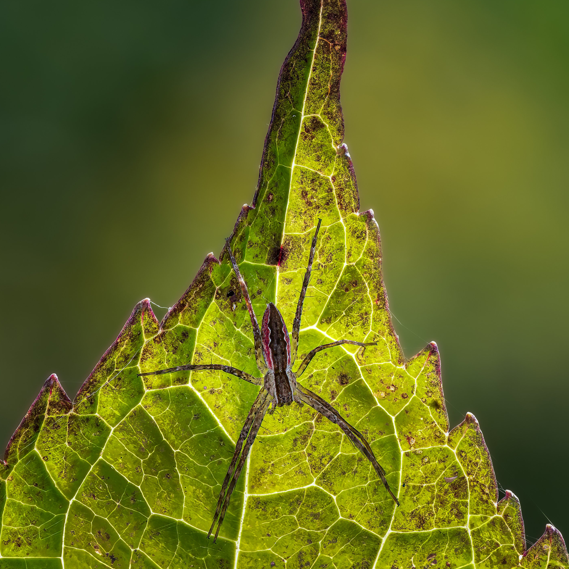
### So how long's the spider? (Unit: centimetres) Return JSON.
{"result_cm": 3.4}

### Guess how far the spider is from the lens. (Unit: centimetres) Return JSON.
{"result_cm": 8.2}

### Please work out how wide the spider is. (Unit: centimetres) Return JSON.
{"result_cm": 2.4}

